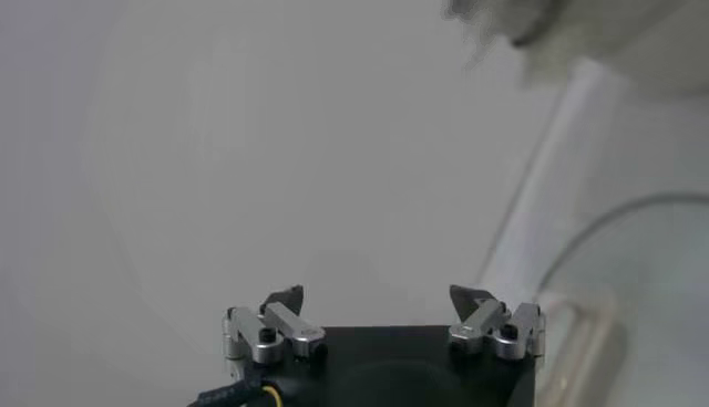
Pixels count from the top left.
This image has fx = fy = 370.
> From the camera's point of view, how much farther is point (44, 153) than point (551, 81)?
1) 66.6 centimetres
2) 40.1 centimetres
2)
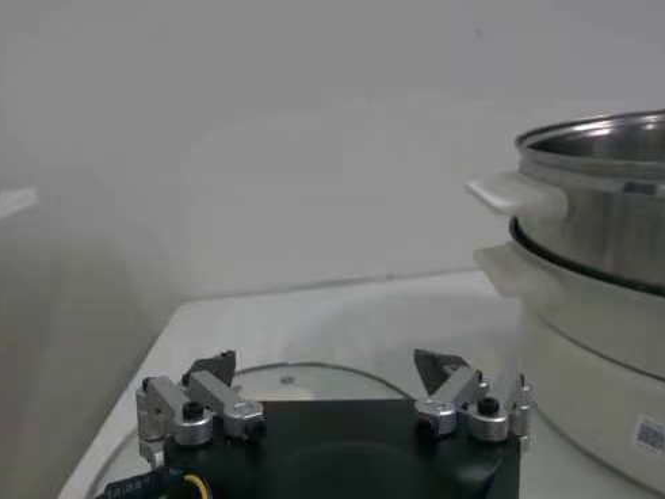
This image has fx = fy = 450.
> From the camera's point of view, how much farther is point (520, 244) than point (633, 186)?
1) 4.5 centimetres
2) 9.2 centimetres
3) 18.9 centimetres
2)
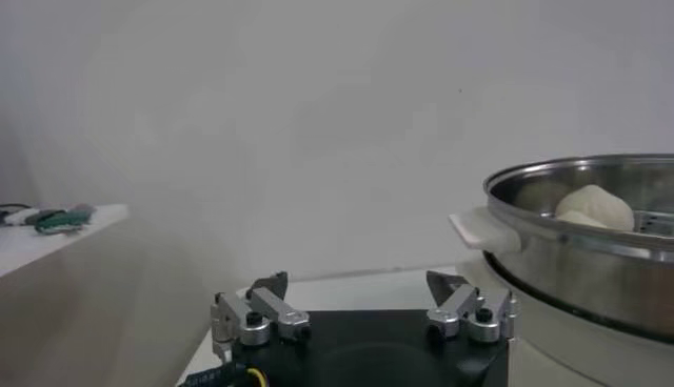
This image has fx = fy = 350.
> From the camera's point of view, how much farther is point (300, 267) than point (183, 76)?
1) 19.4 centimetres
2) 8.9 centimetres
2)
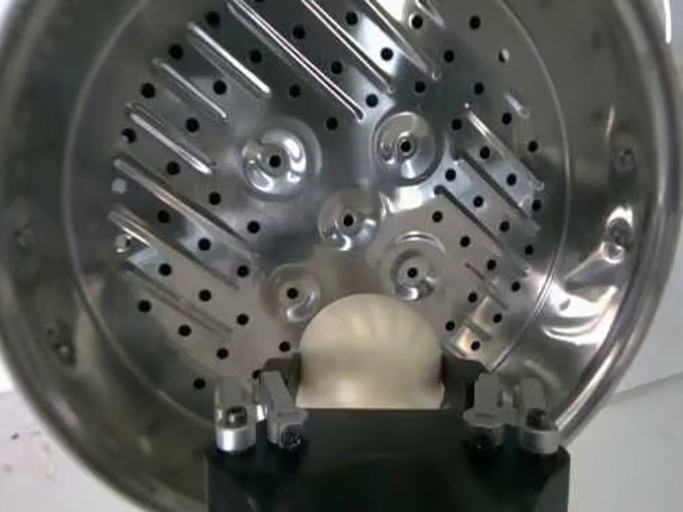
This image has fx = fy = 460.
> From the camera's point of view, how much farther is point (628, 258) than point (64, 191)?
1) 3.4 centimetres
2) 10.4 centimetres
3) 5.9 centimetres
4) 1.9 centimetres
1)
